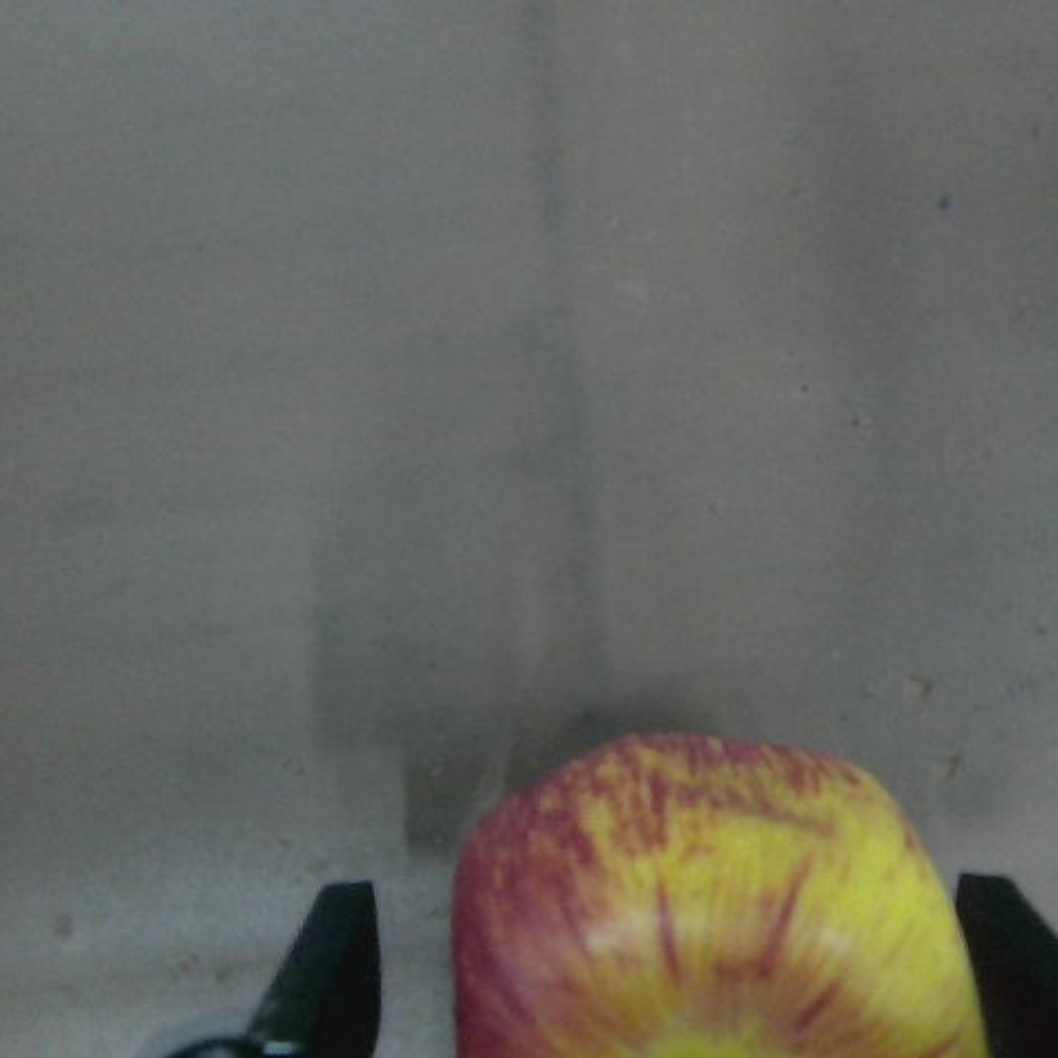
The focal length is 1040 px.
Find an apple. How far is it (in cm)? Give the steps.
Pixel: (695, 906)
Endpoints: (453, 905), (951, 905)
Size in the image = 951 - 453 = 498 px
Real size ≈ 5.2 cm
Distance from the camera = focal length × real size / size in the image = 1040 × 5.2 / 498 = 10.9 cm
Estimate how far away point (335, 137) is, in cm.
15.1
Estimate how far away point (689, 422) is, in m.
0.156
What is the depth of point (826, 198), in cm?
15.6
